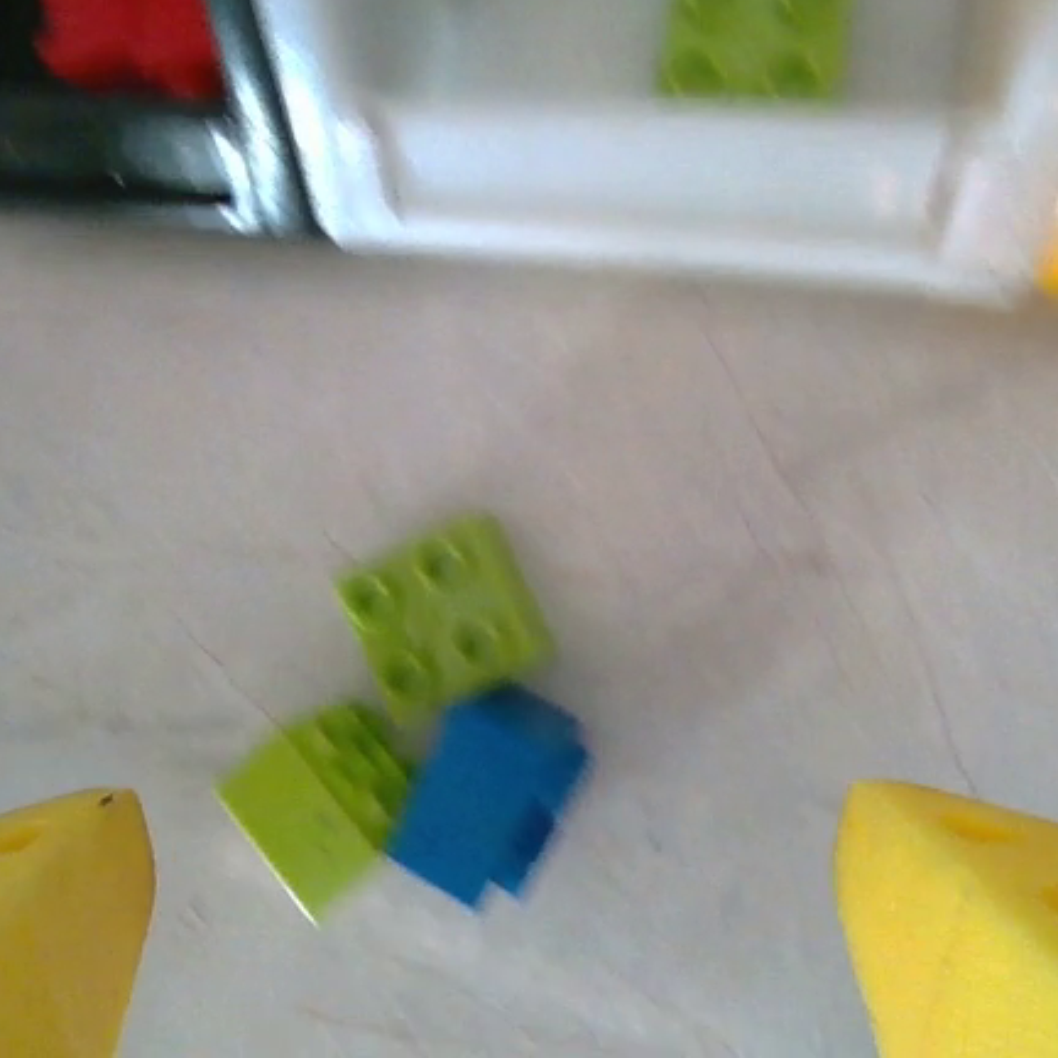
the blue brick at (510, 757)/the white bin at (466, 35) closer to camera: The blue brick
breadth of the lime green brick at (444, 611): 33 millimetres
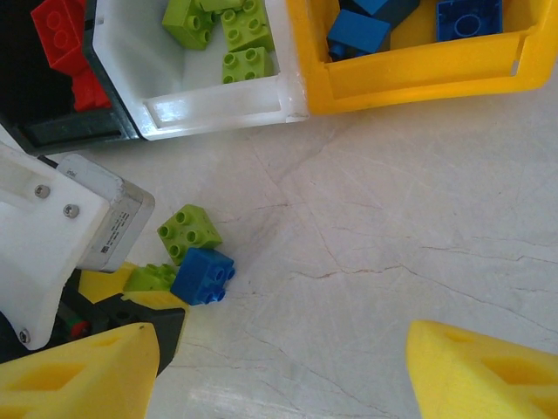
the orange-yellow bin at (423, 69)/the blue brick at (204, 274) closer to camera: The orange-yellow bin
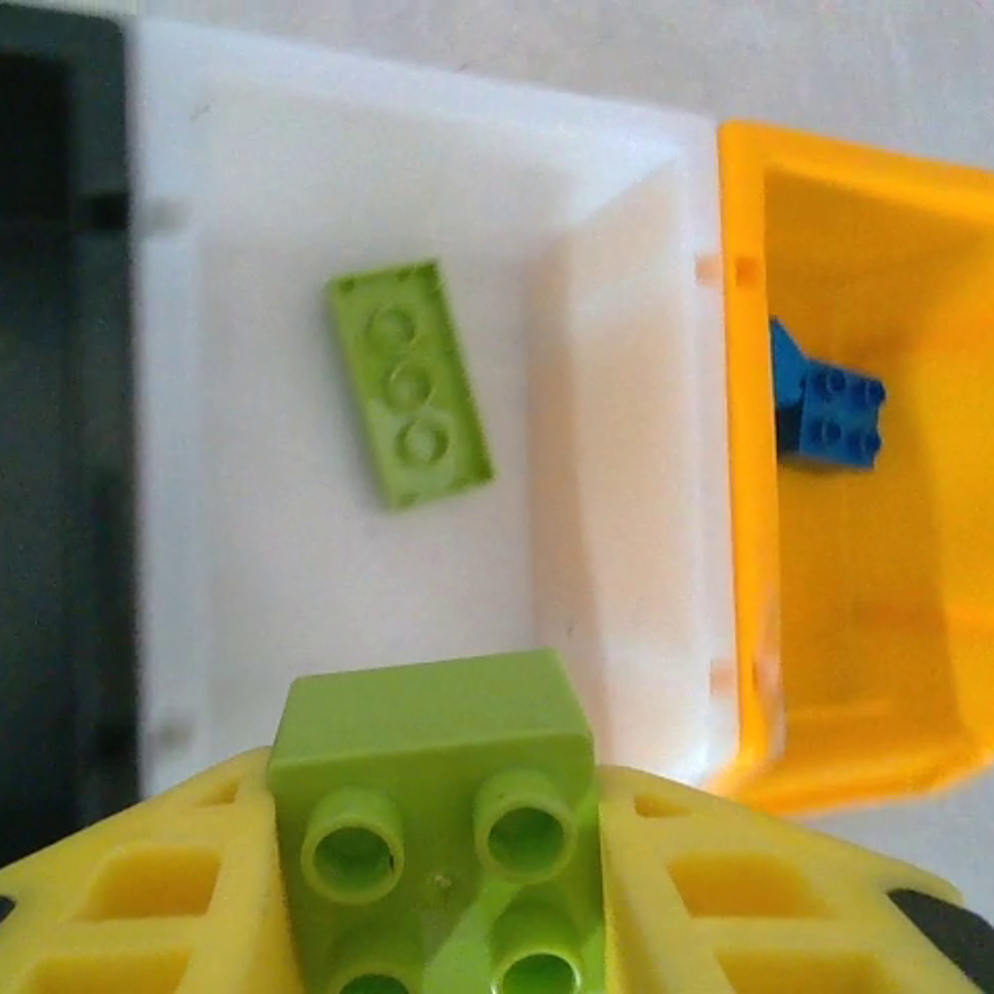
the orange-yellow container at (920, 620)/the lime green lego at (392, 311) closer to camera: The lime green lego
